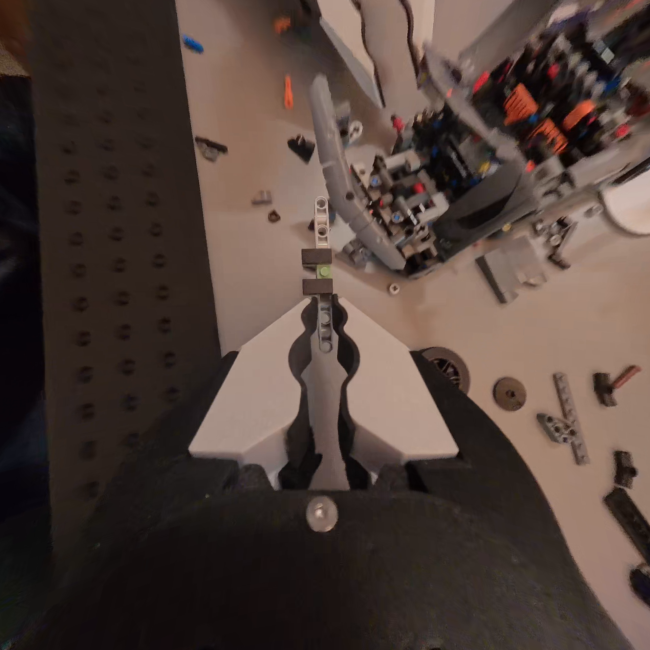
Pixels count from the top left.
1. Could you check which is nearer to the camera, the surface at (539, 56) or the surface at (54, 527)?
surface at (54, 527)
2. I want to know how far the surface at (418, 306) is from the camera. Use cm. Round it. Digits only.
21
3. the surface at (202, 424) or the surface at (548, 255) nearer to camera
surface at (202, 424)
4. which is nearer, the surface at (292, 26) or the surface at (635, 522)
surface at (635, 522)
